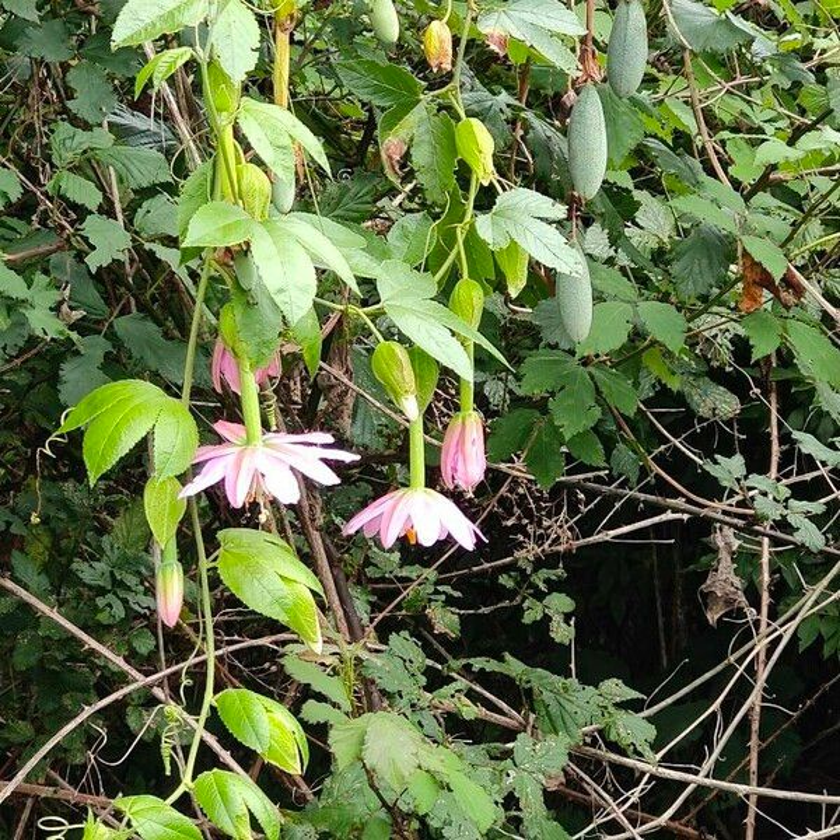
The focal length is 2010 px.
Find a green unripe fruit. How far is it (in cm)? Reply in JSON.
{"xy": [587, 143], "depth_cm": 158.4}
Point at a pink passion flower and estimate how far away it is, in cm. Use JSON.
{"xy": [265, 464], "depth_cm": 132.5}
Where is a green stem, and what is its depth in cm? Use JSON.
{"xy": [200, 542], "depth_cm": 138.3}
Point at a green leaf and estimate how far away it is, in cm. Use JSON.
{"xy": [130, 424], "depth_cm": 129.2}
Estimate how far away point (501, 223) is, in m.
1.477
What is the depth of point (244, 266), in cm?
131.4
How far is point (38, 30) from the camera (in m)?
2.000
